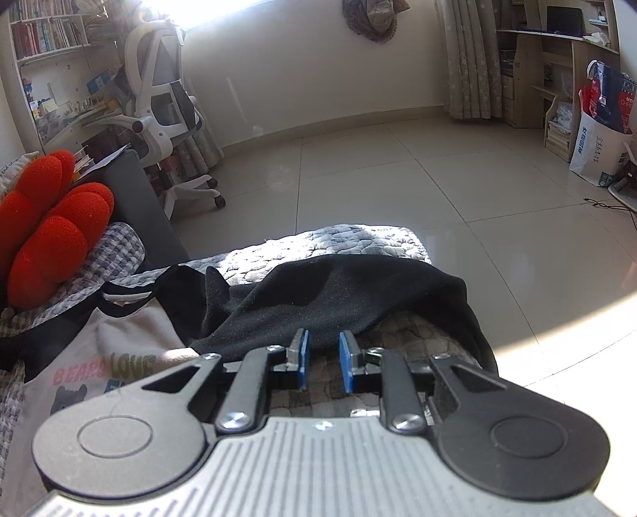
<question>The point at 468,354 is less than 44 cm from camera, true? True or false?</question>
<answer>True</answer>
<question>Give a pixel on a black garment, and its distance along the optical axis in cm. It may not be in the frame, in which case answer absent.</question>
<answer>339,290, 24 cm</answer>
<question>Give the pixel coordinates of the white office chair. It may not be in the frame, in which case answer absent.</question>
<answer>159,99</answer>
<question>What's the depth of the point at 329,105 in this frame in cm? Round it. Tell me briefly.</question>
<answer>188 cm, roughly.</answer>
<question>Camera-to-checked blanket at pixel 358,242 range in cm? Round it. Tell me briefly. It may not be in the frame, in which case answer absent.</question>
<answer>Its depth is about 31 cm.</answer>
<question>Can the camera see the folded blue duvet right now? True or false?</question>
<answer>False</answer>
